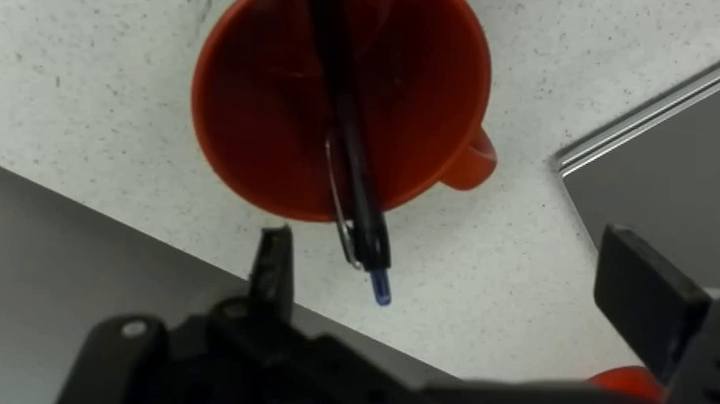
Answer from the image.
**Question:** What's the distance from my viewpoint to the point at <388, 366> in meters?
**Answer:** Depth: 0.414 m.

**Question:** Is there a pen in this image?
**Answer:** Yes

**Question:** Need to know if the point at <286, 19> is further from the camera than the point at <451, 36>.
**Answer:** Yes

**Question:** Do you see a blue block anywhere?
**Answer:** No

